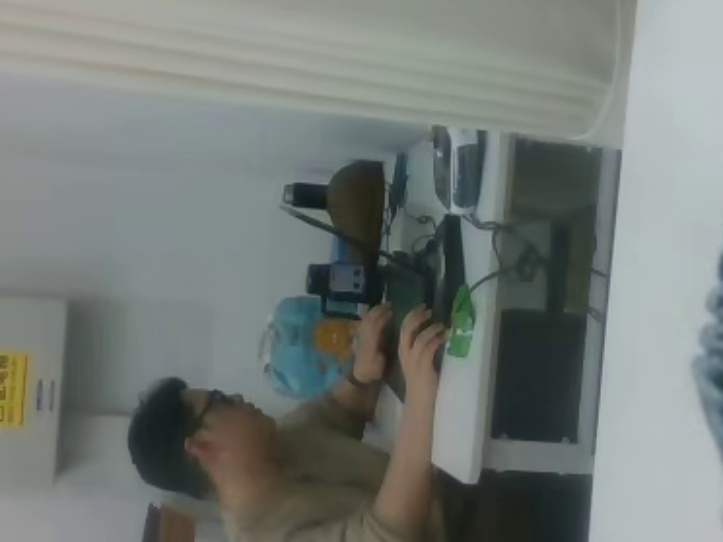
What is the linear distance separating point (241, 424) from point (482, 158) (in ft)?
2.445

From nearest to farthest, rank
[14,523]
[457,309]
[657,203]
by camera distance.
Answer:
[657,203], [457,309], [14,523]

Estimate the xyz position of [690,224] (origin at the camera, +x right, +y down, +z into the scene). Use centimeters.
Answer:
(22.1, -3.1, 78.7)

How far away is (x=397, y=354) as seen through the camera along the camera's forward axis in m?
2.283

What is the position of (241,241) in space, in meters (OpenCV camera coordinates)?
(-0.302, -0.074, 3.011)

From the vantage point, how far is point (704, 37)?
31.36 inches

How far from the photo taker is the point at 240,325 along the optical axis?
299.4cm

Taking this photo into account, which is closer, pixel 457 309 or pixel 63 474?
pixel 457 309

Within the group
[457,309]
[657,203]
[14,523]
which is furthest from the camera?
[14,523]

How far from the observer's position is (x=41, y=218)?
2.961 m

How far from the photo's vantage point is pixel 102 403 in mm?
2944

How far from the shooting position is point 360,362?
7.811 ft

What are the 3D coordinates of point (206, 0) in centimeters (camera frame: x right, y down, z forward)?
(-11.6, -20.4, 90.6)

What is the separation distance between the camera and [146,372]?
296.3 cm

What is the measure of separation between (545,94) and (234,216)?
204.5 centimetres

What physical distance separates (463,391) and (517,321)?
14.4 centimetres

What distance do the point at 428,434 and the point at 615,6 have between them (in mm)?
1118

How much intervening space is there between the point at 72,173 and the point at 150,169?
7.39 inches

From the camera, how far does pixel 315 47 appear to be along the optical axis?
95.0 centimetres

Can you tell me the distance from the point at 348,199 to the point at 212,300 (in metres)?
0.639

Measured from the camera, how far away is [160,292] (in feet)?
9.778

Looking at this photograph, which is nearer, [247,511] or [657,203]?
[657,203]

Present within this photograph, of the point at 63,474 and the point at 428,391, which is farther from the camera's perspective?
the point at 63,474
